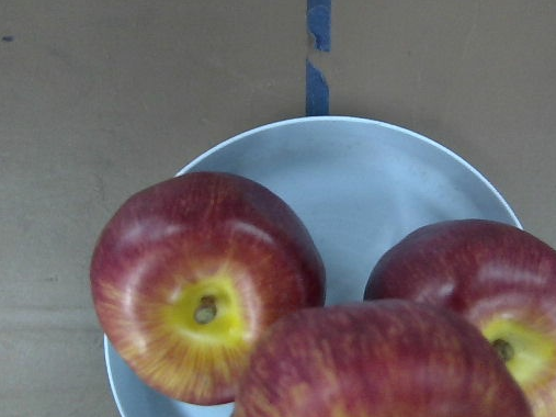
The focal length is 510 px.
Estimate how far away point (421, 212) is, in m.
0.22
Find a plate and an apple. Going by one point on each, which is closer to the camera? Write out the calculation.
Plate: pixel (363, 181), depth ≈ 21.6 cm
Apple: pixel (205, 256), depth ≈ 15.2 cm
Compare the depths: 15.2 < 21.6
Closer: apple
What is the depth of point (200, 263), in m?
0.15
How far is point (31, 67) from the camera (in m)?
0.21
